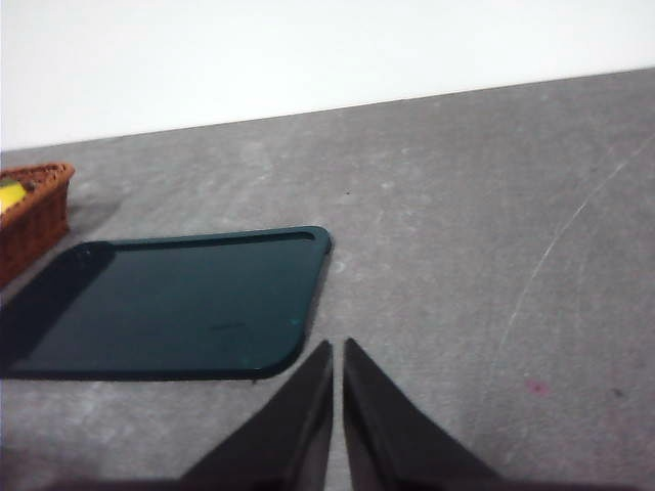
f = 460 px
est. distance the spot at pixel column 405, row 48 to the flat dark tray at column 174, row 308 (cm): 48.9
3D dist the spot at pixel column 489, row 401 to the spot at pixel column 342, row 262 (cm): 16.1
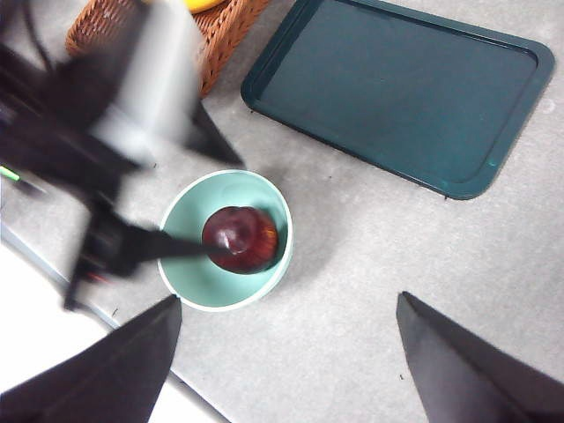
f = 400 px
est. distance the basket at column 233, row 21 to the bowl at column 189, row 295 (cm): 26.8
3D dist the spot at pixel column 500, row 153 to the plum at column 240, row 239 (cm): 22.7
